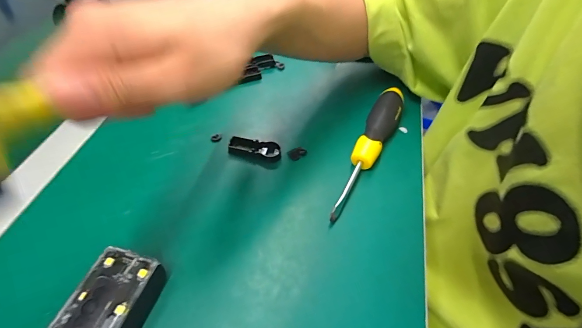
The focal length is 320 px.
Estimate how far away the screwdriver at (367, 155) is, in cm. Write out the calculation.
Edges: (401, 90), (330, 222)
Real size across the view ≈ 15.1 cm
Apparent size = √((401 - 330)² + (222 - 90)²) = 150 px
Depth = focal length × real size / apparent size = 320 × 15.1 / 150 = 32.2 cm
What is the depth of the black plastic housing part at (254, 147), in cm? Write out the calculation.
Edges: (228, 145), (281, 153)
Real size across the view ≈ 5.5 cm
Apparent size = √((281 - 228)² + (153 - 145)²) = 54 px
Depth = focal length × real size / apparent size = 320 × 5.5 / 54 = 32.6 cm
